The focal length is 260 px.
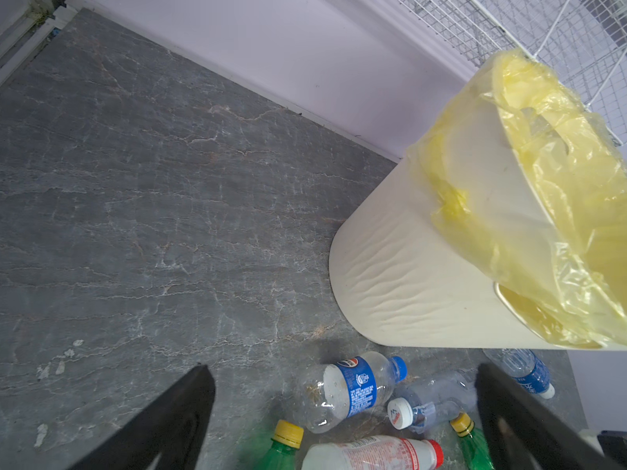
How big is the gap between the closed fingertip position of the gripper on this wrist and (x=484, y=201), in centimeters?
14.9

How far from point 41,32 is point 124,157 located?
0.200 metres

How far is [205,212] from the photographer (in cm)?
37.4

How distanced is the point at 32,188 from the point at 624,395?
1.064 m

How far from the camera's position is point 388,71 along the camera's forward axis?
460mm

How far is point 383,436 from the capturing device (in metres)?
0.328

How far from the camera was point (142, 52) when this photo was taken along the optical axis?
0.423m

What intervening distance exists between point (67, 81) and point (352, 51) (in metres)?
0.399

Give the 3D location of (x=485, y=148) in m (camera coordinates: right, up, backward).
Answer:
(0.118, 0.055, -0.169)

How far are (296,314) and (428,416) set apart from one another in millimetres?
217

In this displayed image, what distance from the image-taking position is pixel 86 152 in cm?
34.4

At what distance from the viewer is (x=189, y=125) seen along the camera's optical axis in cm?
41.0

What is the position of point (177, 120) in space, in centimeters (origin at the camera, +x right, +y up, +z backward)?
(-19.6, 15.7, -40.5)

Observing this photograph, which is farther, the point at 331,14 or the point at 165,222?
the point at 331,14

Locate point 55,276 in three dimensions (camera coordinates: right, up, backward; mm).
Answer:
(-256, -38, -293)

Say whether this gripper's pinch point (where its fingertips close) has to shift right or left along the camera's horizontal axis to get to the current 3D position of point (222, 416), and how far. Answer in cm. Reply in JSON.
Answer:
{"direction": "left", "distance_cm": 10.6}

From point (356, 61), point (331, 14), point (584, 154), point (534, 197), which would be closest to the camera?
point (534, 197)

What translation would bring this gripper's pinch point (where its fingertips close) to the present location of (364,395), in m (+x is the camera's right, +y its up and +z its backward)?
(0.053, -0.128, -0.217)

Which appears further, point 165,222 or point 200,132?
point 200,132

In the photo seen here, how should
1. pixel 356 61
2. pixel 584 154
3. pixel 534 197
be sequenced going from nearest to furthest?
pixel 534 197
pixel 584 154
pixel 356 61

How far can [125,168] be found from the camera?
35.5cm

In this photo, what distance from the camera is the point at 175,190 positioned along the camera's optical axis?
0.369 metres

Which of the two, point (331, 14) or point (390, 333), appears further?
point (331, 14)

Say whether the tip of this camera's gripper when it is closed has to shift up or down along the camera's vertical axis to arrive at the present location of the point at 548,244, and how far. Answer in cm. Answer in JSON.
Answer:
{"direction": "up", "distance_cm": 4.4}

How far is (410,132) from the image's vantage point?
559mm

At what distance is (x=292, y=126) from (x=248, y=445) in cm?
44.9

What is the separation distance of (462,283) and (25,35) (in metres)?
0.605
